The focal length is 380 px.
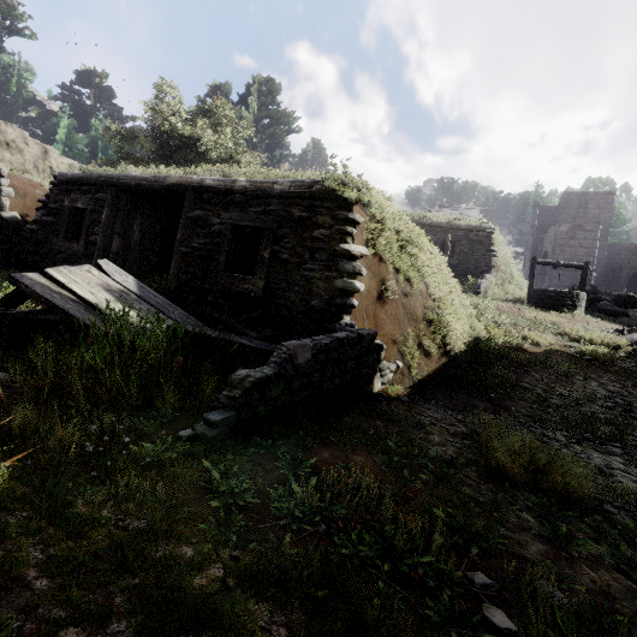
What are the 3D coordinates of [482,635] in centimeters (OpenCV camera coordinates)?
(77, 149, 185)

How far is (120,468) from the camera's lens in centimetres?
233

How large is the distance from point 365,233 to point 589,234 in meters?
31.3

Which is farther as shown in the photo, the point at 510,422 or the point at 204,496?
the point at 510,422

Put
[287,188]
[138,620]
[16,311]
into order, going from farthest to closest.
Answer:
[287,188] > [16,311] > [138,620]

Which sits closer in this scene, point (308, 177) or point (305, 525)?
point (305, 525)

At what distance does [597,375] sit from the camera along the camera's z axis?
8.78 metres

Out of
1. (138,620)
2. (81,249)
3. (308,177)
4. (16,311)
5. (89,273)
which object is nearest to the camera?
(138,620)

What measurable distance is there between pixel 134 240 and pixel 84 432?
7.15 m

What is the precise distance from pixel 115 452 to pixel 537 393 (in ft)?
23.8

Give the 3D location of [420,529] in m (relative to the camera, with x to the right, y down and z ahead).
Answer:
(0.61, 1.28, 2.37)

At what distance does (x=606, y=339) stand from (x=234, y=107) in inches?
1236

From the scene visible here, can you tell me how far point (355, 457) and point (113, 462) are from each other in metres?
1.95

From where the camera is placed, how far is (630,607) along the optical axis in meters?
2.33

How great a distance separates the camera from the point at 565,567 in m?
2.56

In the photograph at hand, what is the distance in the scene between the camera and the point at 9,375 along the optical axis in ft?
11.0

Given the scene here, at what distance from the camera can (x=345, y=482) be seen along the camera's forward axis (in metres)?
2.88

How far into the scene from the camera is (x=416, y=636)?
5.82 feet

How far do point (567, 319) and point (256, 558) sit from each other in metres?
15.1

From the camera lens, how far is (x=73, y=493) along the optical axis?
84.7 inches

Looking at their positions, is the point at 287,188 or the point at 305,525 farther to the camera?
the point at 287,188

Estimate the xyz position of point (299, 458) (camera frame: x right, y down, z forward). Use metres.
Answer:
(-0.15, 1.12, 3.11)

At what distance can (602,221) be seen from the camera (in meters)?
35.5
